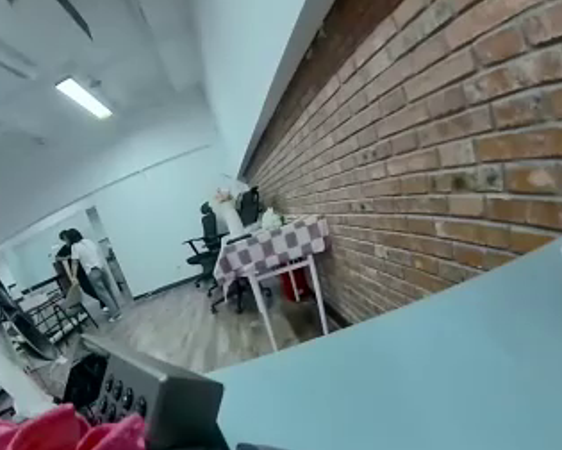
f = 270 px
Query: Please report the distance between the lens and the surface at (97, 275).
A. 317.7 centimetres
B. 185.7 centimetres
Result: A
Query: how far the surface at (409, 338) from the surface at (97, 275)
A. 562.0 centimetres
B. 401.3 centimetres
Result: B
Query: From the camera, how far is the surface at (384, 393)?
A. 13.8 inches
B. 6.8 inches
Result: B
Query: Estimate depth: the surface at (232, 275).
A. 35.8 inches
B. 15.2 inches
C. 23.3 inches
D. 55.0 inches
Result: D
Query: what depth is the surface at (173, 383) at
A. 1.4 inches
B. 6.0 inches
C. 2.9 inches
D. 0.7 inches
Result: C
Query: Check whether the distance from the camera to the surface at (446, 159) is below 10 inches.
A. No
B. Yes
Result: A
